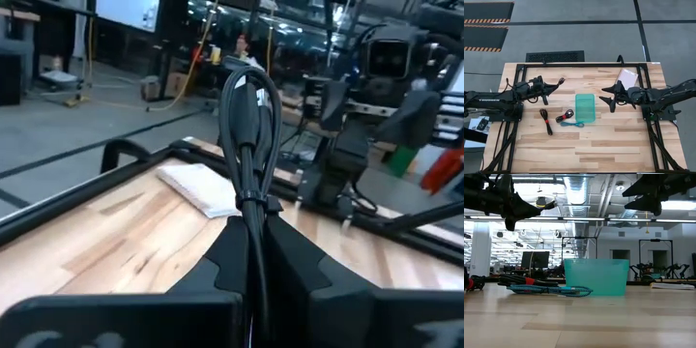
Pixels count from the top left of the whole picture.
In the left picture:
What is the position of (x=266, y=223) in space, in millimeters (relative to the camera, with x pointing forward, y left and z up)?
(99, -11, -15)

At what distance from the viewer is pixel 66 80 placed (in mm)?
3532

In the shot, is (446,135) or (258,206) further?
(446,135)

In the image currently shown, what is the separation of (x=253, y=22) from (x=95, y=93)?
237.8 centimetres

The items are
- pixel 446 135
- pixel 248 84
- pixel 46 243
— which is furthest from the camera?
pixel 46 243

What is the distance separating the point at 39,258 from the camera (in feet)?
1.140

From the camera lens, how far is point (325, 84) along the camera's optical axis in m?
0.381

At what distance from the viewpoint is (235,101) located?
124 mm

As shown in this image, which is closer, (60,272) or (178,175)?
(60,272)

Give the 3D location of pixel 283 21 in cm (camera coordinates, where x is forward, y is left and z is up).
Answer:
(442.9, -72.5, 215.8)

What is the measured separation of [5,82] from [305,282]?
3.507 meters

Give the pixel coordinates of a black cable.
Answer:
(248,116)

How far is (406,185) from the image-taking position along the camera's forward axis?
11.298 feet

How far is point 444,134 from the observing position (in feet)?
1.097

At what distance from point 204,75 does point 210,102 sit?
0.435 m

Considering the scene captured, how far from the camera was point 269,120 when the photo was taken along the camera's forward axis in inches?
4.91

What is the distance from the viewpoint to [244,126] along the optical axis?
11.7 cm

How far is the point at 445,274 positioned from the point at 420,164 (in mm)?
3691
